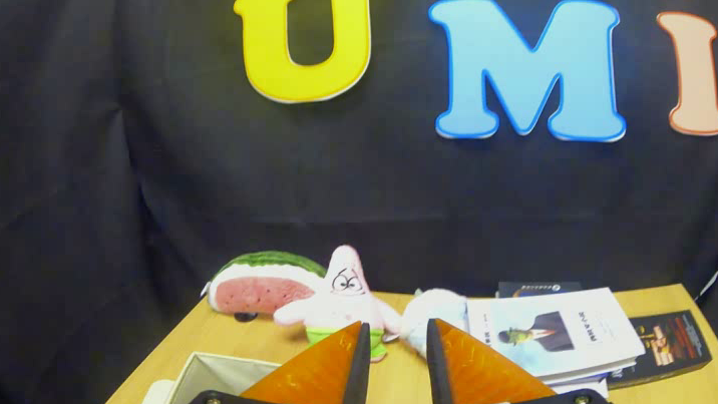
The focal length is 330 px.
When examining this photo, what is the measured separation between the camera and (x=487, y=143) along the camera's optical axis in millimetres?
555

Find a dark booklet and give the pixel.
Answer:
[671,348]

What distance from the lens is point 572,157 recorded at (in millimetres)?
514

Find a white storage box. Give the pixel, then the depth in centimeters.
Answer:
[214, 377], 36.8 centimeters

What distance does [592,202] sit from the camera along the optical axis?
0.533 meters

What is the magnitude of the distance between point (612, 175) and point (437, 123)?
1.207 feet

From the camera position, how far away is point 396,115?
586mm

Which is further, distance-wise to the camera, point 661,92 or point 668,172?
point 668,172

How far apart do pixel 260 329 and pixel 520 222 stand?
0.598 metres

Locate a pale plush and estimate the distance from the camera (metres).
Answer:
(431, 308), 0.511 metres

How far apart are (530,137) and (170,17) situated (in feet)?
3.073

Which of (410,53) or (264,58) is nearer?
(410,53)

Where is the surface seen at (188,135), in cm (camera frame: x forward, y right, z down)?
(74.8, -44.2, -18.7)

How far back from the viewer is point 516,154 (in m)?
0.547

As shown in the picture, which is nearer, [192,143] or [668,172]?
[668,172]

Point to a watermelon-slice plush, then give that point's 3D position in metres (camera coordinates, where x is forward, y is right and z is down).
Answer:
[259,286], at (0.614, -0.201, 0.189)

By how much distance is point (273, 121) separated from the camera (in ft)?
2.178

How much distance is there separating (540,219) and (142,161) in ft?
3.519

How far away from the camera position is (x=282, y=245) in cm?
78.3

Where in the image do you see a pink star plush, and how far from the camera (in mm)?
(344,295), 555 mm

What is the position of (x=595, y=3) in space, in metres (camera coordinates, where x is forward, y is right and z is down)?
(0.372, 0.410, -0.419)

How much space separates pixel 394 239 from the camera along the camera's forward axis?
2.271ft
